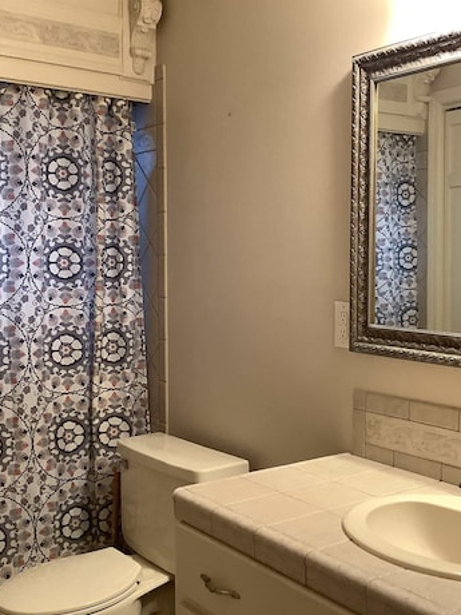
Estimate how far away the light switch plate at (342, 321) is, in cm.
205.7
